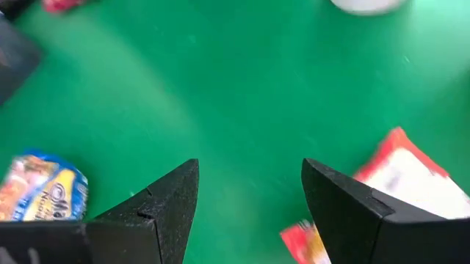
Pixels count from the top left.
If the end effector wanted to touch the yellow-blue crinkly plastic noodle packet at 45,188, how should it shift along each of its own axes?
left 22.1 cm, down 9.7 cm, forward 13.1 cm

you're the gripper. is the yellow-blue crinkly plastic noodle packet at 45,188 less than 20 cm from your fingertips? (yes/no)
no

